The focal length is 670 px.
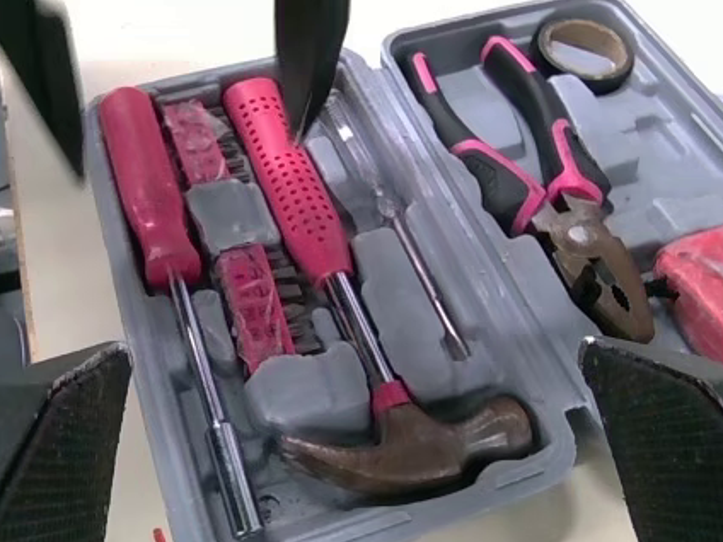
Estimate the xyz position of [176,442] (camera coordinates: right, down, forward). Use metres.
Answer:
(-0.056, 0.052, 0.195)

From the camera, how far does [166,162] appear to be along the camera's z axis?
0.253m

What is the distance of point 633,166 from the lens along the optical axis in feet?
0.899

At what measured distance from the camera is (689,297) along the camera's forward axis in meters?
0.234

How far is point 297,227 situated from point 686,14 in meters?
0.242

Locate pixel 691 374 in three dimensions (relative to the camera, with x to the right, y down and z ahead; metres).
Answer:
(0.038, 0.012, 0.080)

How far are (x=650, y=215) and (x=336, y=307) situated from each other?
12.3 cm

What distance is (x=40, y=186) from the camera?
272 millimetres

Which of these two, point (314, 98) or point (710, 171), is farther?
point (710, 171)

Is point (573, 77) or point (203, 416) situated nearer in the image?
point (203, 416)

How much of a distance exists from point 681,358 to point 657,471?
0.047ft

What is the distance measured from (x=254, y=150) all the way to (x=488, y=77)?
11.1 centimetres

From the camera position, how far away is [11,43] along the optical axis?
15.2 centimetres

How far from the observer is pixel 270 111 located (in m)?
0.272

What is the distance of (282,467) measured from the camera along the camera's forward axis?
199 millimetres

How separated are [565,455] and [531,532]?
0.026 m

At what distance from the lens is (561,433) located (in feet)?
0.666

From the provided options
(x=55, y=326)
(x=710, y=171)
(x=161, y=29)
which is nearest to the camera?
(x=55, y=326)

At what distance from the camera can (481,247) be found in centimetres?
23.9

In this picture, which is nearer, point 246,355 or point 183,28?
point 246,355

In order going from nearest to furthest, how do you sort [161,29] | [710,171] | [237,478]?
1. [237,478]
2. [710,171]
3. [161,29]

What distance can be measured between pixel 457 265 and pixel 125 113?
14.1cm

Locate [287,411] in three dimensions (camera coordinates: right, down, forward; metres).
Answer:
(-0.023, 0.043, 0.201)
